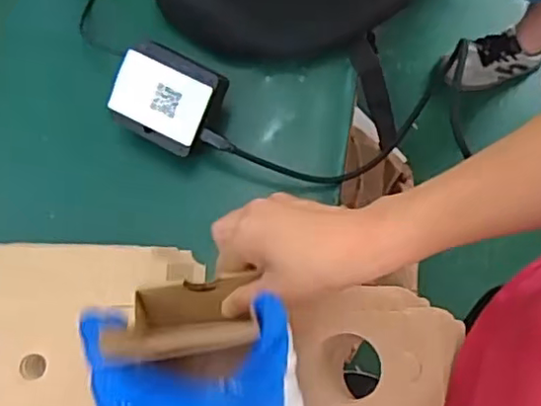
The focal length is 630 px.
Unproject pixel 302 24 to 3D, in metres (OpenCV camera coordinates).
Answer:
(0.029, -0.160, 0.576)

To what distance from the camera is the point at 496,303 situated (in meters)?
0.479

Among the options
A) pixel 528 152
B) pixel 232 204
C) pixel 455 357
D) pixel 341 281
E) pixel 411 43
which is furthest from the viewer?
pixel 411 43

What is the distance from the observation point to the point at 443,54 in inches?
54.85

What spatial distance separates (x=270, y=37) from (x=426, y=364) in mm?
312

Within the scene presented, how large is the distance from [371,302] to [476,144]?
1.009m

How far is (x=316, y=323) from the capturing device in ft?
1.584

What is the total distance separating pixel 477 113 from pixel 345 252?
3.657 ft

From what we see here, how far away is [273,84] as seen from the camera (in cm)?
57.8

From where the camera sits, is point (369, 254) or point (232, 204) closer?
point (369, 254)

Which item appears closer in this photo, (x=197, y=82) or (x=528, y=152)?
(x=528, y=152)

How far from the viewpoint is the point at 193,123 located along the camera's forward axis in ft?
1.701

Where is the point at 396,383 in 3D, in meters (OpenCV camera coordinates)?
(0.096, 0.138, 0.468)

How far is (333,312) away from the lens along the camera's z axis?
48.6 cm

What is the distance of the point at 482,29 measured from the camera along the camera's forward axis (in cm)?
137.3

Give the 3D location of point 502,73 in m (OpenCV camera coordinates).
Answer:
(0.501, -0.277, 1.357)

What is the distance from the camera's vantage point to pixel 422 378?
1.541ft

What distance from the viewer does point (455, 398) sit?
0.445 metres

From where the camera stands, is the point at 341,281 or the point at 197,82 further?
the point at 197,82

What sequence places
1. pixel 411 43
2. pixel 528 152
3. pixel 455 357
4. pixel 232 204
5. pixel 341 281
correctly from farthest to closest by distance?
pixel 411 43 → pixel 232 204 → pixel 455 357 → pixel 341 281 → pixel 528 152

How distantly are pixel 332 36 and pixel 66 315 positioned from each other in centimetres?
33.2

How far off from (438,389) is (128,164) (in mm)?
334

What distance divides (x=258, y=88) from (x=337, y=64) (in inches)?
2.93
